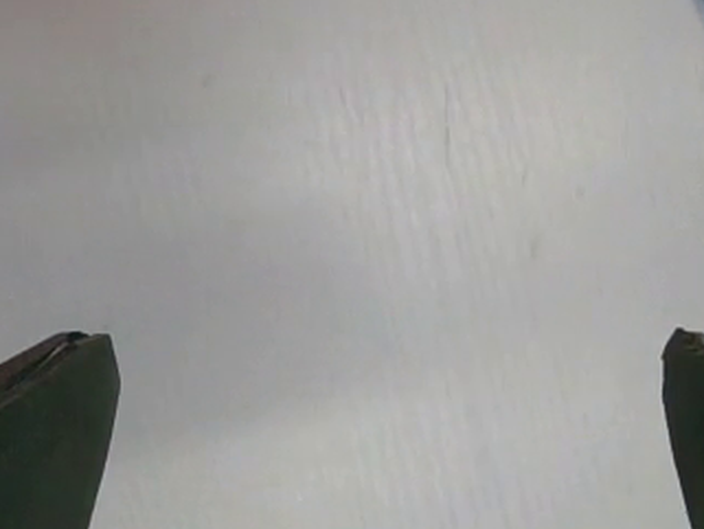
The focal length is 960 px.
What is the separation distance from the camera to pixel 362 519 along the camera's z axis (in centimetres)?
32.1

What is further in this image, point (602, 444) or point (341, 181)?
point (602, 444)

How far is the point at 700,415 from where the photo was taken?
0.131 metres

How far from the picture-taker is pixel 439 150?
306mm

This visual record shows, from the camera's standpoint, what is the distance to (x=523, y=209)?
0.312 meters

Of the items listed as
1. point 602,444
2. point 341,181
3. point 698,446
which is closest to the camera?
point 698,446

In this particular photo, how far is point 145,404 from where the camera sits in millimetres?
305

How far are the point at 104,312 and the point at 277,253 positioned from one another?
0.185 ft

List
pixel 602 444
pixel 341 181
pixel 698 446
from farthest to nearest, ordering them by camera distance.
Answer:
pixel 602 444
pixel 341 181
pixel 698 446

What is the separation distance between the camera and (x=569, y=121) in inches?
12.20

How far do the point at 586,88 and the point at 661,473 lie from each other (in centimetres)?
13.7

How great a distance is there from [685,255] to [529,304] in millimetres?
58

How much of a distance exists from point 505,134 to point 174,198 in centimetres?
10.8

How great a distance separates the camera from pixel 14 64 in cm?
28.5

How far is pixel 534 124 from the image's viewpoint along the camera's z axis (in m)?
0.308

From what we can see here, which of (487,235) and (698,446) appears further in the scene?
(487,235)

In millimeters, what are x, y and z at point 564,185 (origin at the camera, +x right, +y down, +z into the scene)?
(71, -26, 313)

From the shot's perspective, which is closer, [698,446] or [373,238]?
[698,446]

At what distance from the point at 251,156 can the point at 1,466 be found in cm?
19.6

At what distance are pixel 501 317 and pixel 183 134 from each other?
0.119 metres

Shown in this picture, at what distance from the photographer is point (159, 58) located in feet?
0.952

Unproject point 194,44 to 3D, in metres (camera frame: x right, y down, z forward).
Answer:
(-0.048, -0.067, 0.291)

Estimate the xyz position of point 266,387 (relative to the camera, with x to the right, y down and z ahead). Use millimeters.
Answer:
(-27, 39, 310)
